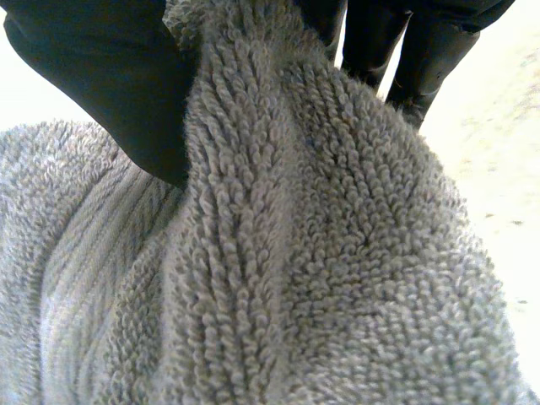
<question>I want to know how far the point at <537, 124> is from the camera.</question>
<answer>around 49.4 cm</answer>
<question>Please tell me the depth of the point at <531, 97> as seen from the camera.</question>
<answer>around 50.0 cm</answer>
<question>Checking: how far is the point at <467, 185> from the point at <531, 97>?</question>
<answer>around 15.5 cm</answer>
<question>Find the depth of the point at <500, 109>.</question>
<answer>around 52.4 cm</answer>
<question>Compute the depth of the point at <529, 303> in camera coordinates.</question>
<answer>around 48.9 cm</answer>
